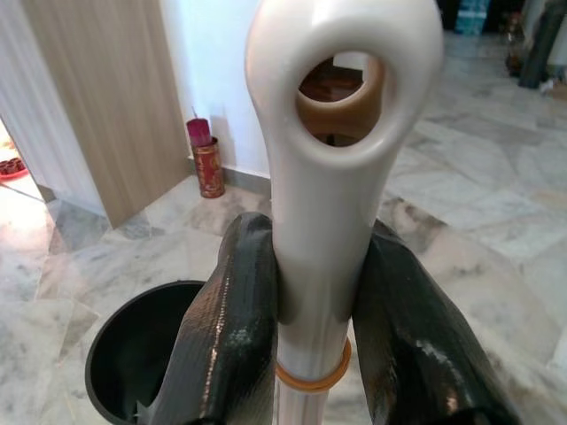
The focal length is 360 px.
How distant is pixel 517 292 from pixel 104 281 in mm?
1202

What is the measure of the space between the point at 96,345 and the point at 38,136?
0.904 metres

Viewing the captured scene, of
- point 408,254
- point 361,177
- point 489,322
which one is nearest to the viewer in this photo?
point 361,177

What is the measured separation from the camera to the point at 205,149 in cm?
128.8

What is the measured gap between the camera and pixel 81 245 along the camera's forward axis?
1.217m

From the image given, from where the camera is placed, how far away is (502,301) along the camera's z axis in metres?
0.989

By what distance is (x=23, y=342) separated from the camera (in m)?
0.942

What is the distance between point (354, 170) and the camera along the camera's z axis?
0.061 m

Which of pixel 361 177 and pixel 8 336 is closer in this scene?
pixel 361 177

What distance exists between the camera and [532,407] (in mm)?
796

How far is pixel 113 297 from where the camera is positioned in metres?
1.043

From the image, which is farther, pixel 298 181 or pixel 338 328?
pixel 338 328

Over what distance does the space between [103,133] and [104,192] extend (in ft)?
0.640

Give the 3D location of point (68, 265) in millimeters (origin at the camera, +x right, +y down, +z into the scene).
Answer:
(-700, 174, 1147)

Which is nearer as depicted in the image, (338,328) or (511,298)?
(338,328)

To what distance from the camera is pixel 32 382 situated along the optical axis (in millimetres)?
868

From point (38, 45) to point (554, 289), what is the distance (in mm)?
1526

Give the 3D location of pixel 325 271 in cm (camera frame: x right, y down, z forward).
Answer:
(0.7, 1.2, 7.3)

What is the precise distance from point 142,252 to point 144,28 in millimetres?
712

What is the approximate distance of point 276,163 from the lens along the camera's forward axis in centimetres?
6.5

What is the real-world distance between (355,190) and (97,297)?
1.161m

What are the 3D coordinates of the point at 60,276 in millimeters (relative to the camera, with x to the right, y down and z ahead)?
(-703, 204, 1110)

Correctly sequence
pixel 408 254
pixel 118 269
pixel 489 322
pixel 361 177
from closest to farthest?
pixel 361 177, pixel 408 254, pixel 489 322, pixel 118 269
